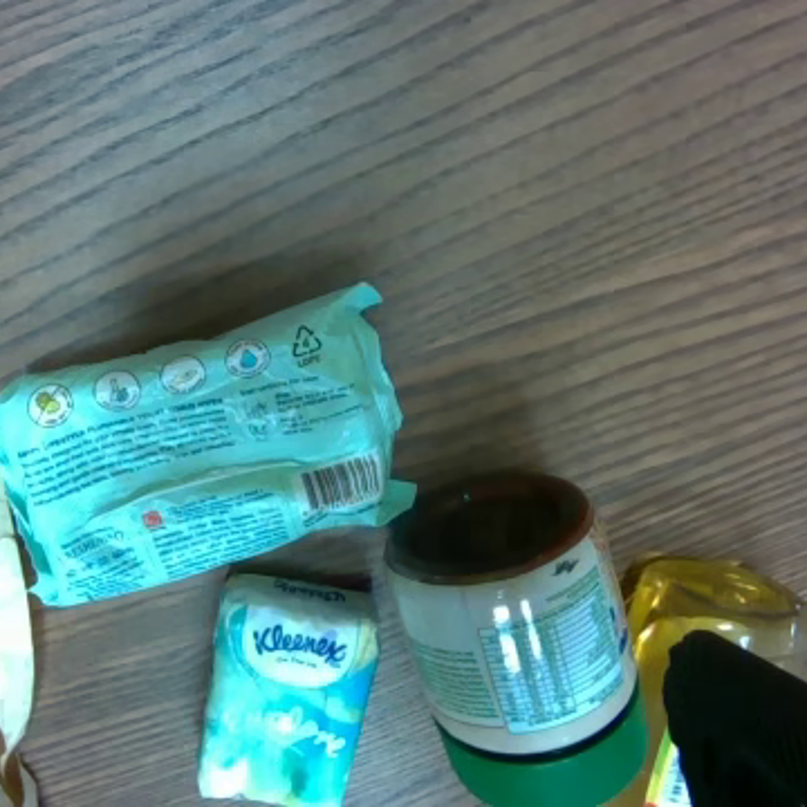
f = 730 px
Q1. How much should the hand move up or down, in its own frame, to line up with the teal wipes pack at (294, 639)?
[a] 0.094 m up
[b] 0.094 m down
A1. b

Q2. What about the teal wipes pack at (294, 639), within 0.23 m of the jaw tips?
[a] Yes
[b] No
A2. a

